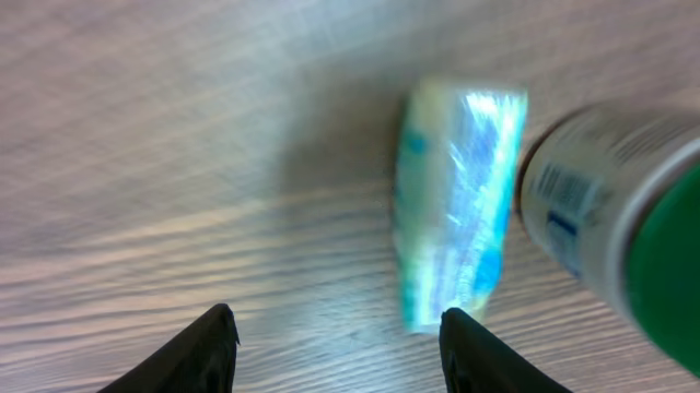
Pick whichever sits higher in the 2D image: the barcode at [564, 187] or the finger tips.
the barcode at [564, 187]
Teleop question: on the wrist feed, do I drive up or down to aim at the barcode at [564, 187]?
up
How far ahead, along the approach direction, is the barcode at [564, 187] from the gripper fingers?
1.6 inches
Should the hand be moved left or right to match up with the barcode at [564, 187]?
right
